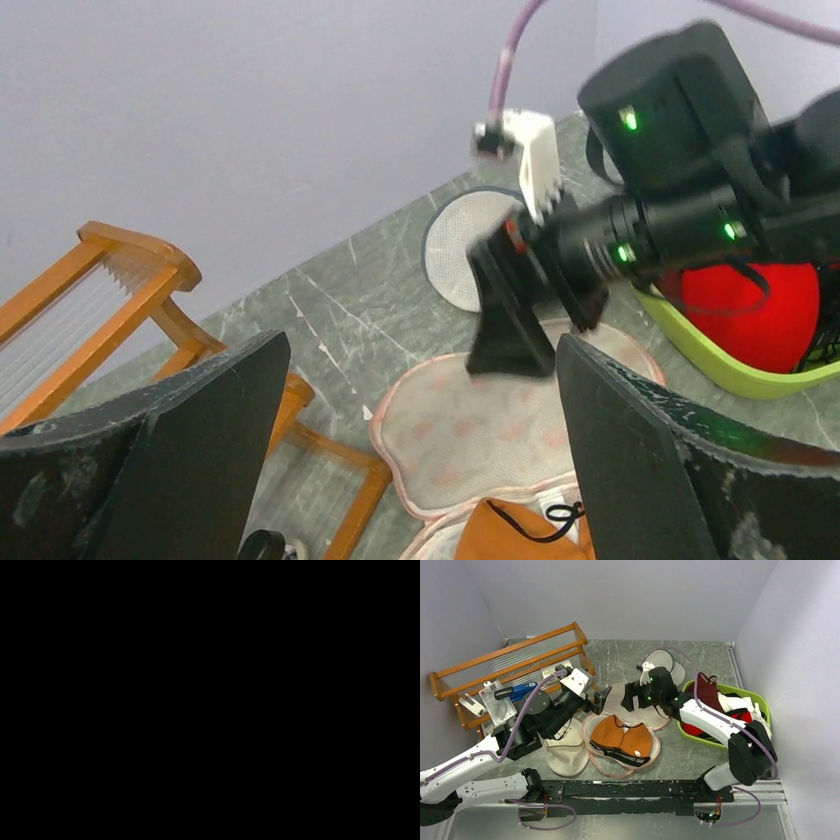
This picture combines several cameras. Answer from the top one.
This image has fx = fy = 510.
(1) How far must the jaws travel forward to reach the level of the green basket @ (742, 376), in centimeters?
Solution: 14.4 cm
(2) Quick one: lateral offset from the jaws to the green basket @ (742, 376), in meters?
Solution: right: 0.279 m
